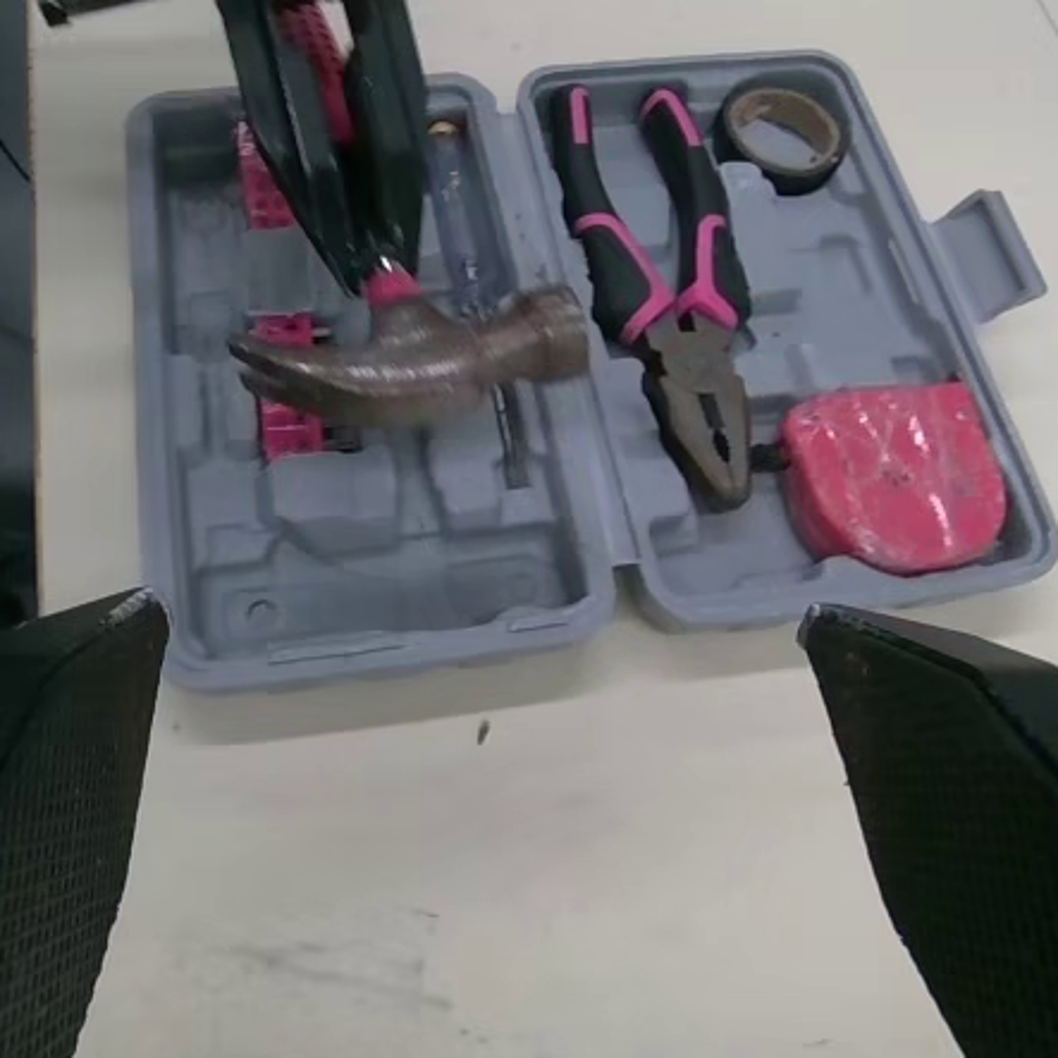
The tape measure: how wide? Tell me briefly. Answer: Approximately 60 mm.
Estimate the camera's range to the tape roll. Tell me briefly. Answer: 322 mm, roughly.
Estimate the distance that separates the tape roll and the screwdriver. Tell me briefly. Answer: ~127 mm
